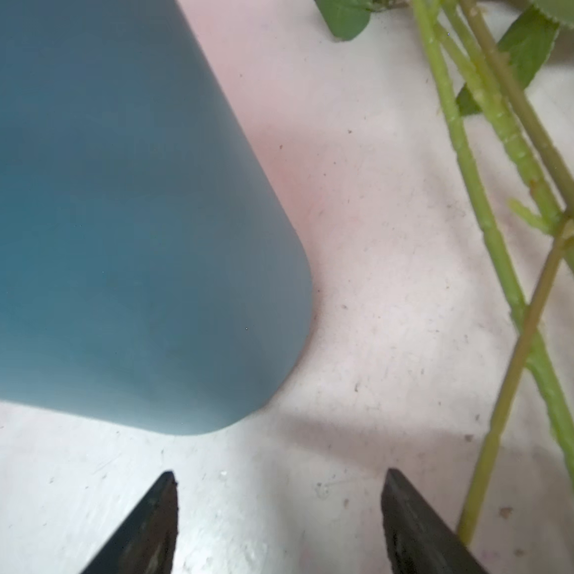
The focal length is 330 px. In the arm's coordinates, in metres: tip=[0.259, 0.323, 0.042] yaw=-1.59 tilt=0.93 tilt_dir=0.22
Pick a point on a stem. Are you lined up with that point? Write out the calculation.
Stem: at (540, 366)
Spot straight below the gripper: (303, 484)
Error right in the image ≈ 0.081 m
Error up in the image ≈ 0.035 m
Image right, in the arm's axes = (cos(yaw), sin(yaw)) = (cos(-1.59), sin(-1.59)) = (-0.019, -1.000)
Image up, in the arm's axes = (-sin(yaw), cos(yaw)) = (1.000, -0.019)
Move = error right * image right + error up * image up = 0.081 * (-0.019, -1.000) + 0.035 * (1.000, -0.019) = (0.033, -0.082) m
New position = tip + move = (0.259, 0.323) + (0.033, -0.082) = (0.292, 0.241) m
Length of the move = sqrt(0.033^2 + (-0.082)^2) = 0.088 m
Lined up (within 0.02 m)? 0.088 >= 0.02, so no
